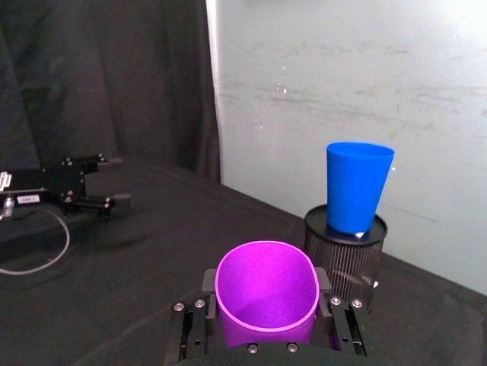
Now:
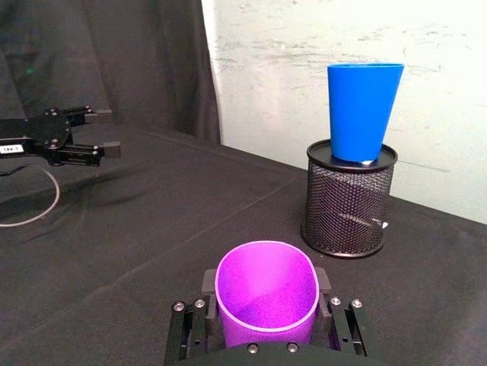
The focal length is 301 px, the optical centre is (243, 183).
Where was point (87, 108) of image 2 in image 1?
[100, 157]
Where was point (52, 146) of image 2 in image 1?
[68, 199]
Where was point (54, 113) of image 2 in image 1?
[69, 162]
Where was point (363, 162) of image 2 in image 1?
[356, 234]
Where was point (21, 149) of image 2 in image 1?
[38, 200]
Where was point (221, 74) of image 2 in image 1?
[224, 109]
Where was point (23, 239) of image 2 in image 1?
[31, 284]
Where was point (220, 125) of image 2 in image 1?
[220, 157]
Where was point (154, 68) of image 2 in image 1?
[160, 103]
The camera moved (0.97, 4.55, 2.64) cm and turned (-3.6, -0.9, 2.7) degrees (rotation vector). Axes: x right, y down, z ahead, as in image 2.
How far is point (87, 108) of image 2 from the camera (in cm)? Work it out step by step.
Match in image 1: (100, 157)
Lens distortion: small
Without the rotation = (100, 157) rotated by (3.6, 0.9, -2.7) degrees = (103, 145)
Parallax in y = 145 - 108 = 37 px
Pixels from centre = 145 - 183 = -38 px
Depth = (focal length * move down - pixels from centre * move ahead) / parallax = (301 * 4.55 - (-38) * 2.64) / 37 = (1369.55 - (-100.32)) / 37 = 1469.87 / 37 = 39.7 cm
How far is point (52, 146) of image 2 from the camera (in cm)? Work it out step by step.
Match in image 1: (68, 199)
Lens distortion: small
Without the rotation = (68, 199) rotated by (3.6, 0.9, -2.7) degrees = (75, 188)
Parallax in y = 188 - 146 = 42 px
Pixels from centre = 188 - 183 = 5 px
Depth = (focal length * move down - pixels from centre * move ahead) / parallax = (301 * 4.55 - 5 * 2.64) / 42 = (1369.55 - 13.2) / 42 = 1356.35 / 42 = 32.3 cm
